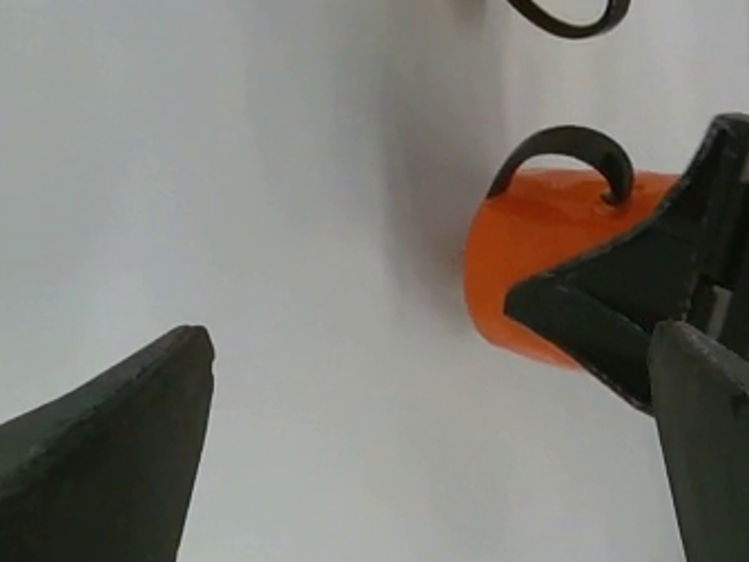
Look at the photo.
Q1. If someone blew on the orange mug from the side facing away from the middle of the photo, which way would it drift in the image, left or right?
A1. Left

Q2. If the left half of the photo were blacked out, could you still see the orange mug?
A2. Yes

